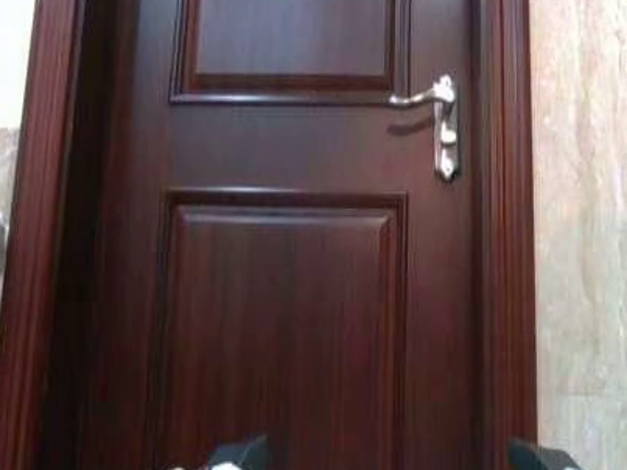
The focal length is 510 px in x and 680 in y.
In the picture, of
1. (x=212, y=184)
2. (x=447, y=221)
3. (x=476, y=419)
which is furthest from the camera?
(x=212, y=184)

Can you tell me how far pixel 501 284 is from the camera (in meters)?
0.745

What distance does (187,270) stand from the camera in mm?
943

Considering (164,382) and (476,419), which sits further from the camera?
(164,382)

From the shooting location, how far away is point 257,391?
0.885 metres

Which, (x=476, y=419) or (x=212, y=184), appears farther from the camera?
(x=212, y=184)

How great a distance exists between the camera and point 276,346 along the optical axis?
894mm

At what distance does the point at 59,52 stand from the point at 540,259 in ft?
2.760

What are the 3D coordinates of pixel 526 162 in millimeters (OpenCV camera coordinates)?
(335, -85, 771)

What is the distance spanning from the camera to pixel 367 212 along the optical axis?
913 mm

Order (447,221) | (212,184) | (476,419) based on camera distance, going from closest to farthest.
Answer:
(476,419), (447,221), (212,184)

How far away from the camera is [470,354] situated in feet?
2.714

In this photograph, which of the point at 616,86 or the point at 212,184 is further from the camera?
the point at 212,184

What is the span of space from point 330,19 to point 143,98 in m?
0.373

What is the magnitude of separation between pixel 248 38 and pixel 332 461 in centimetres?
61.3

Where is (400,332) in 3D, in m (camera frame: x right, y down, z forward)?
(0.154, 0.126, 0.864)

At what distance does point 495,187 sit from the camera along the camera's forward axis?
78.0cm

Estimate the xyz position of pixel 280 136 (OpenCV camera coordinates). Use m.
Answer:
(-0.055, -0.136, 0.965)

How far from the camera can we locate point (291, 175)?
947 mm

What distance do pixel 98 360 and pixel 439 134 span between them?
26.75 inches

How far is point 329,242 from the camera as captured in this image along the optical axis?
914 mm

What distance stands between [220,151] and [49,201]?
28.7cm

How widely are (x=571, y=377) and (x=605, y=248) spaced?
0.531ft
